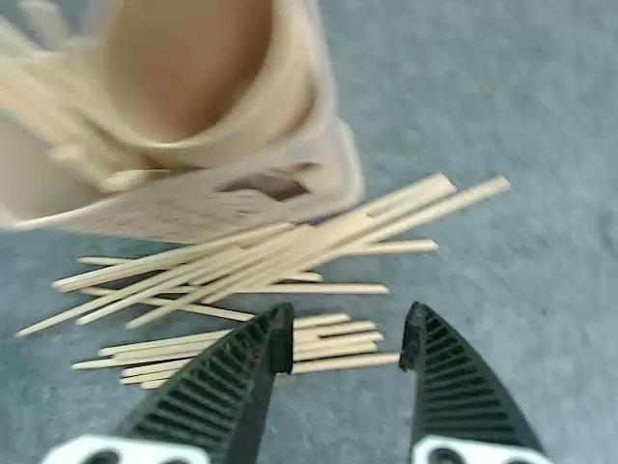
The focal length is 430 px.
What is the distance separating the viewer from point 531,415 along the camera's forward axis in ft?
0.896

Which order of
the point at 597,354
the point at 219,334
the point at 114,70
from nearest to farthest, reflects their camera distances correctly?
the point at 114,70
the point at 597,354
the point at 219,334

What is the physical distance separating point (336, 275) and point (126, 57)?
18.9cm

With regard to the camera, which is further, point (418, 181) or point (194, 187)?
point (418, 181)

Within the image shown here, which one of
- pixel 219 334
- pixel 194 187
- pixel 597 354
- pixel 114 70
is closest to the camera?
pixel 114 70

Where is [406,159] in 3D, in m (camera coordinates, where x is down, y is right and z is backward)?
(-0.050, 0.060, -0.304)

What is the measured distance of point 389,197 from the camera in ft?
0.980

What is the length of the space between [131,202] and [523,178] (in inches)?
9.38

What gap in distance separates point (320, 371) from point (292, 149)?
0.182m

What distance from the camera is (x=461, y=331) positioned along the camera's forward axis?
0.936 ft

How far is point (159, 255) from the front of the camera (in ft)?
1.053

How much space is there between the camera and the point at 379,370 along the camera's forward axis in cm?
29.3

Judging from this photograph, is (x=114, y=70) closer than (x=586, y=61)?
Yes

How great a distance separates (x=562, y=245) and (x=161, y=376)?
0.290 metres

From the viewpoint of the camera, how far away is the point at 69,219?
18.3cm

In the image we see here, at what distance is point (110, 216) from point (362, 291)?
6.61 inches

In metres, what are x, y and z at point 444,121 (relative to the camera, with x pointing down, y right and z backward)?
(-0.077, 0.086, -0.302)

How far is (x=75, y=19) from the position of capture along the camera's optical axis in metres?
0.372

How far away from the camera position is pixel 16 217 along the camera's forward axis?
18.0cm

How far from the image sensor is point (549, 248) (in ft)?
0.916

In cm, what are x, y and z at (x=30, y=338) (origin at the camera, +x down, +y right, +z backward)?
(8.4, -22.9, -34.5)

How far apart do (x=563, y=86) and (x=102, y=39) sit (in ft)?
0.903

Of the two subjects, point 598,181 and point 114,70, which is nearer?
point 114,70
